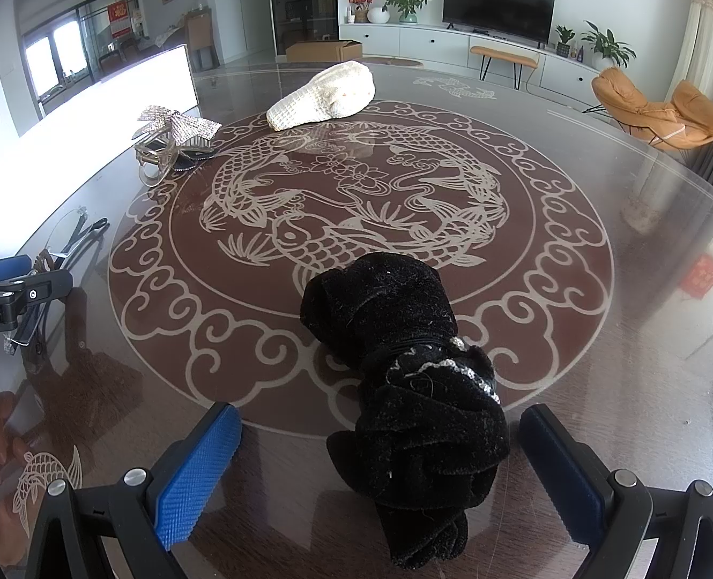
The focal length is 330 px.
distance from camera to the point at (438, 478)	7.4 centimeters.
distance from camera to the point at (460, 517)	7.3 centimeters.
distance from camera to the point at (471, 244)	16.9 centimeters.
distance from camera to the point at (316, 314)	12.0 centimeters.
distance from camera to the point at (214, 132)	23.8 centimeters.
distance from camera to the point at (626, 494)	4.6 centimeters.
